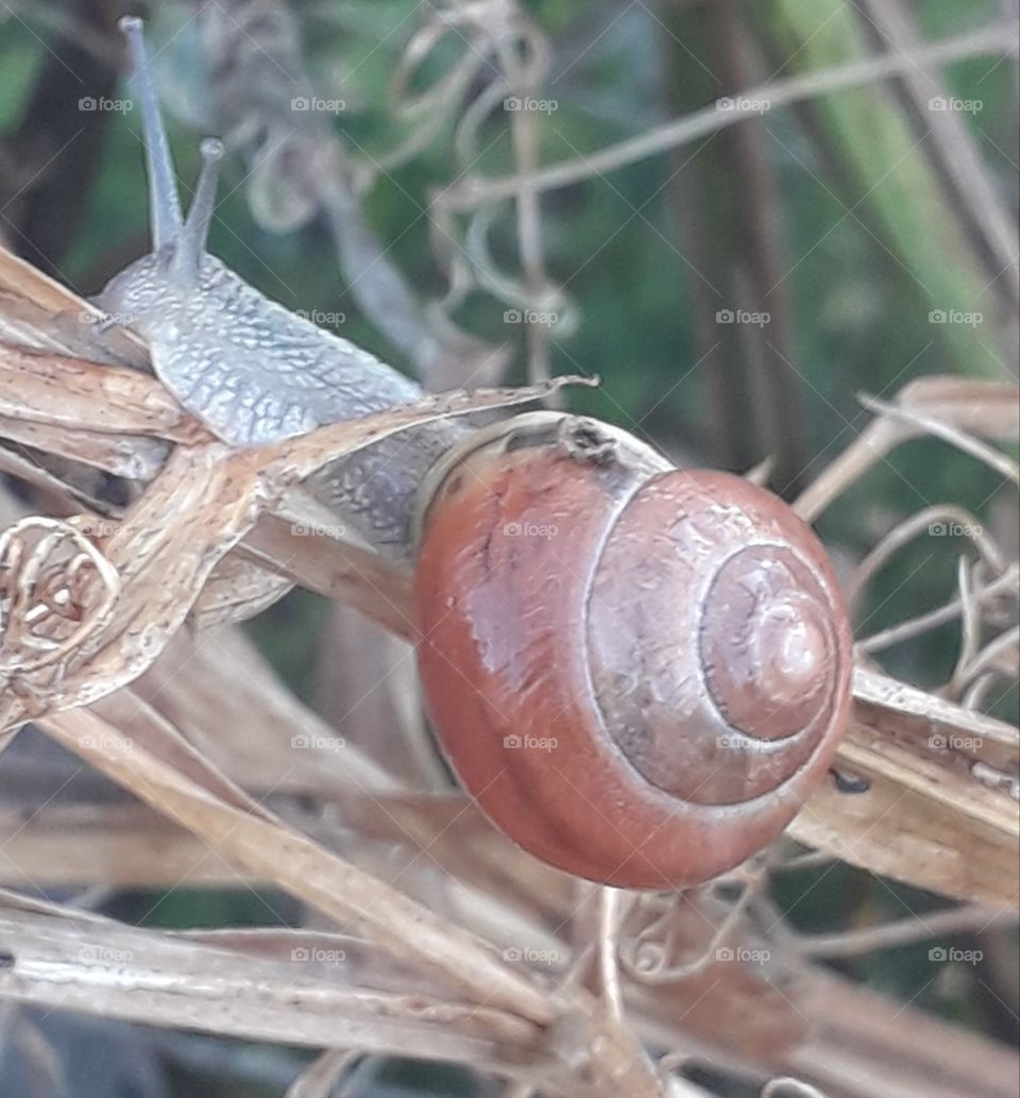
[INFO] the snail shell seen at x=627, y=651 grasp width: 2 cm
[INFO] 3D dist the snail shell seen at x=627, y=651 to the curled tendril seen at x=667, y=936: 2 cm
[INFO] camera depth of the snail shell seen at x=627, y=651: 8 cm
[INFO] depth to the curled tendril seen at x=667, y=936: 9 cm
